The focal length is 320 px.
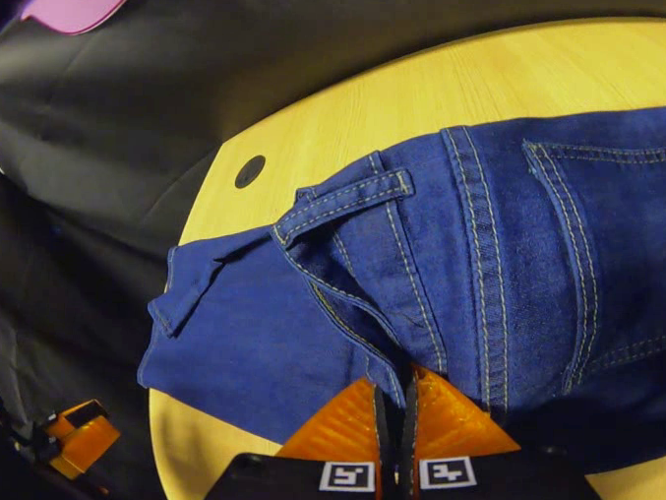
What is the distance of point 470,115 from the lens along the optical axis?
229mm

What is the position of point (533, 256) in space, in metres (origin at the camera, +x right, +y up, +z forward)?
(0.084, -0.004, 0.114)

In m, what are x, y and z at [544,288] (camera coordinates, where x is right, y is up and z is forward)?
(0.087, -0.020, 0.109)

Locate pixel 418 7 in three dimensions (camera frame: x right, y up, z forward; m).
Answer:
(0.085, 0.343, 0.270)

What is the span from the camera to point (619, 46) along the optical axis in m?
0.156

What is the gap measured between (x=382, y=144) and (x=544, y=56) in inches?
8.26

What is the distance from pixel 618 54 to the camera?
0.509ft

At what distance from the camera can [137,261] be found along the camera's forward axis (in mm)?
706

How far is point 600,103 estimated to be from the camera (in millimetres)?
156

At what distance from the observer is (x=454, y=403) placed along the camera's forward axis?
10.1 cm

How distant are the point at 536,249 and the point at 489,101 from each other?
0.191 meters

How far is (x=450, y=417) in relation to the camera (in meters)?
0.092

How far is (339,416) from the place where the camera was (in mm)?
102

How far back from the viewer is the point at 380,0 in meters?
0.263
